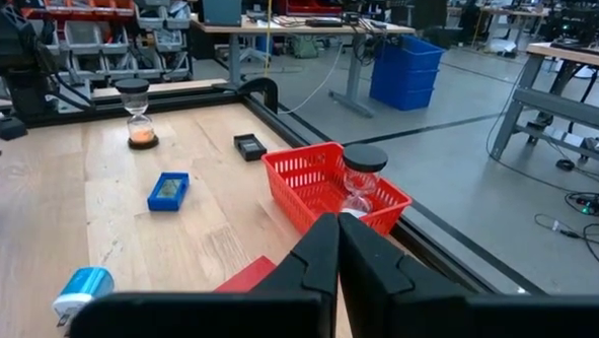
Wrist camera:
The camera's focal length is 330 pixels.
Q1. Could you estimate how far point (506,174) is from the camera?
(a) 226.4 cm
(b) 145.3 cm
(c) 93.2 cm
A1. a

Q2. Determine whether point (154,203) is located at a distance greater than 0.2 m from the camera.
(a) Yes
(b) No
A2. a

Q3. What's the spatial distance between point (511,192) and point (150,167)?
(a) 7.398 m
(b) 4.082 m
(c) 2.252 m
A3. c

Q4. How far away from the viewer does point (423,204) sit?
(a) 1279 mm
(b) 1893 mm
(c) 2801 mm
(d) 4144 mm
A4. b

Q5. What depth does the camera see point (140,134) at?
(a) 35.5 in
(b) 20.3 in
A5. b

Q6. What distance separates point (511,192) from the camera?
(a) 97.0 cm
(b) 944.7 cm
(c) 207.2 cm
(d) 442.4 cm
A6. c

